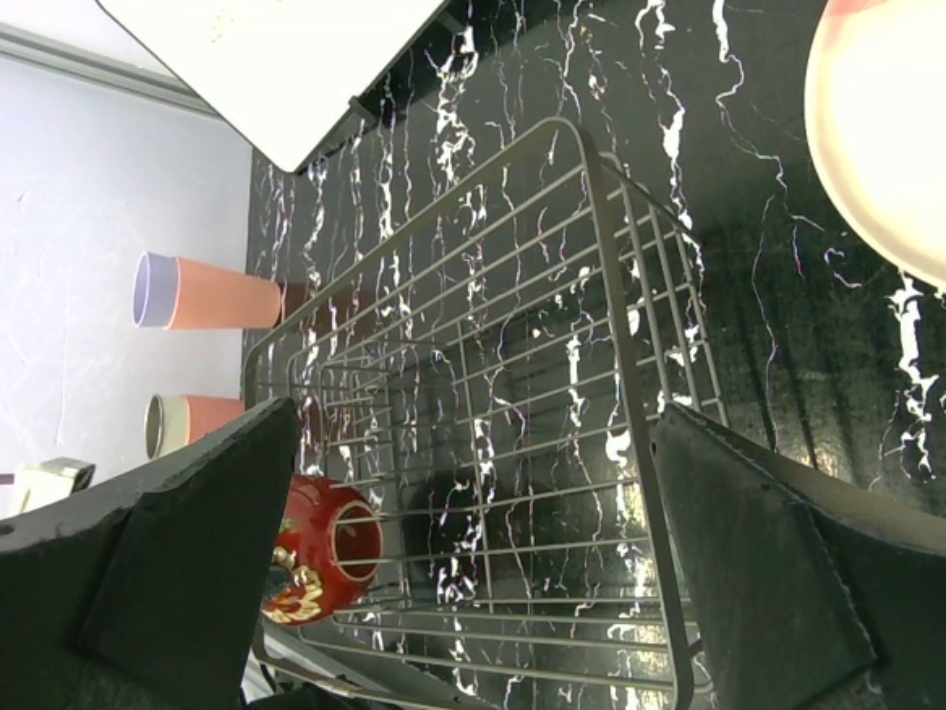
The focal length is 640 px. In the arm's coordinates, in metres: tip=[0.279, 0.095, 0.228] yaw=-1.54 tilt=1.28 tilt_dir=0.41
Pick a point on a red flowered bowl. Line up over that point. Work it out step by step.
Red flowered bowl: at (331, 535)
Where the gripper would land: (849, 435)
Error right in the picture ≈ -0.328 m
Error up in the picture ≈ -0.059 m
Picture right, in the arm's axes = (cos(yaw), sin(yaw)) = (cos(-1.54), sin(-1.54)) = (0.031, -1.000)
Picture up, in the arm's axes = (-sin(yaw), cos(yaw)) = (1.000, 0.031)
Move = error right × picture right + error up × picture up = -0.328 × (0.031, -1.000) + (-0.059) × (1.000, 0.031) = (-0.069, 0.326) m
Goal = tip + move = (0.279, 0.095) + (-0.069, 0.326) = (0.210, 0.421) m
Length of the move = √((-0.069)² + 0.326²) = 0.333 m
Lined up to begin with (within 0.02 m)? 0.333 ≥ 0.02, so no
